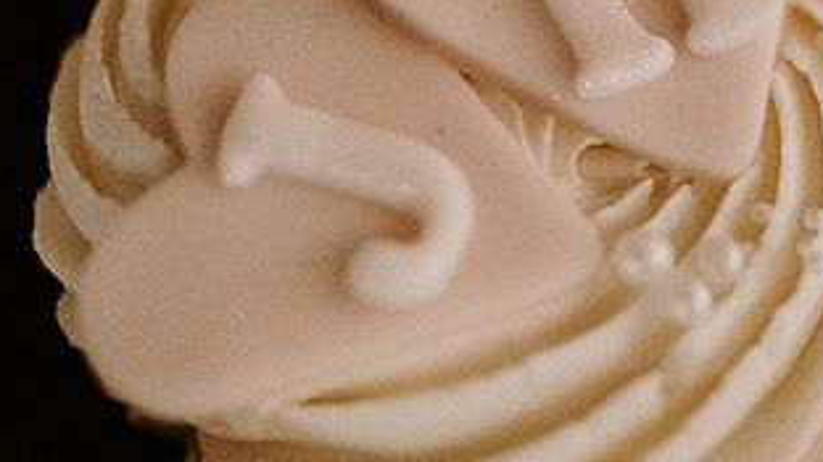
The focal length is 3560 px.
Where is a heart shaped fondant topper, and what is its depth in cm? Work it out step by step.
Location: (315, 212)
Edges: (83, 333), (499, 122)
Apparent span = √((499 − 83)² + (333 − 122)²) = 466 px
True span ≈ 3.2 cm
Depth = focal length × true span ÷ apparent span = 3560 × 3.2 ÷ 466 = 24.4 cm
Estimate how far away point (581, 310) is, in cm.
25.4
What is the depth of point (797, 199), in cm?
26.0
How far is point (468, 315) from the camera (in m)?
0.247
